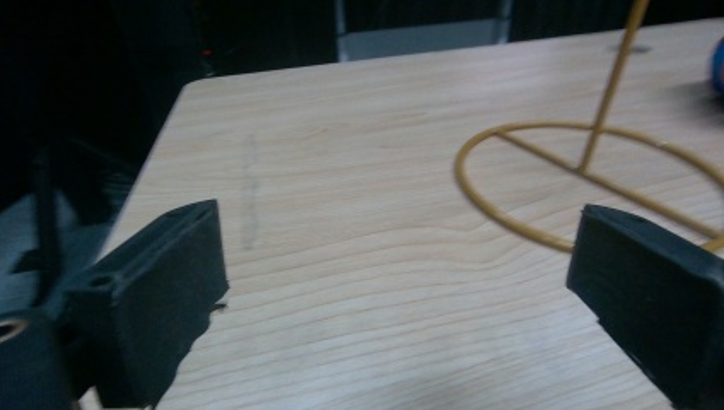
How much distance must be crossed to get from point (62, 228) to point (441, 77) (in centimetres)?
133.1

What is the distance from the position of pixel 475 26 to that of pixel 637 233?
1.885 metres

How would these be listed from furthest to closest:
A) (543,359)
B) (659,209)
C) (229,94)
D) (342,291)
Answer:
1. (229,94)
2. (659,209)
3. (342,291)
4. (543,359)

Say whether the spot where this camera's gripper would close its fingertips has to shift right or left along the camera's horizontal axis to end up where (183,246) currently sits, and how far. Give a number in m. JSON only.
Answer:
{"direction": "left", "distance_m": 0.045}

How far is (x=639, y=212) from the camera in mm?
206

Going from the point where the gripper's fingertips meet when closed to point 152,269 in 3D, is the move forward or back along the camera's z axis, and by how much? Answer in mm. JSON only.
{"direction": "back", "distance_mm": 49}

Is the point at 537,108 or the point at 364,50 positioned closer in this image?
the point at 537,108

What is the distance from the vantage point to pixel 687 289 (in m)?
0.061

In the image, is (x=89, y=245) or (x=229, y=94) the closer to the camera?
(x=229, y=94)

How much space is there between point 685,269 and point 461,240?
136 millimetres

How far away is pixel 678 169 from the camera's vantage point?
0.240 metres

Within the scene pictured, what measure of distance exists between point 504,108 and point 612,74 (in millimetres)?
135

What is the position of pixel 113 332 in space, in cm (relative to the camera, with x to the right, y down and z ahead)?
(-3.8, 1.9, 5.7)

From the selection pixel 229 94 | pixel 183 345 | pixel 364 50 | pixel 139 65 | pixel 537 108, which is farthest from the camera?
pixel 364 50

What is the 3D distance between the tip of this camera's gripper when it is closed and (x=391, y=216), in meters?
0.104

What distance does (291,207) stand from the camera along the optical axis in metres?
0.230

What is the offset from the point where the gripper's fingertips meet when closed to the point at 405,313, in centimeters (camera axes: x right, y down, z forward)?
(0.9, 4.0, 4.8)

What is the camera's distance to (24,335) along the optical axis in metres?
0.049

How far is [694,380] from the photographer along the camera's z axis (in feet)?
0.197

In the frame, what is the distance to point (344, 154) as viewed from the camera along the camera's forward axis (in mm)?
283

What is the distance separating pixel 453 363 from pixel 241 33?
1.846m

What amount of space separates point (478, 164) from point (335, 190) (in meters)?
0.102

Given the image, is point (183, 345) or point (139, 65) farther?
point (139, 65)

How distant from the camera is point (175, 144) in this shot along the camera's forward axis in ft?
1.030

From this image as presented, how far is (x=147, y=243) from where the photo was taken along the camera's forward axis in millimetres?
70

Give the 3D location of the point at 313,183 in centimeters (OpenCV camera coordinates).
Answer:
(-3.3, -1.5, 25.1)

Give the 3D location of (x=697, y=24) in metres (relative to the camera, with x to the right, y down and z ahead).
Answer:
(0.500, -0.269, 0.551)
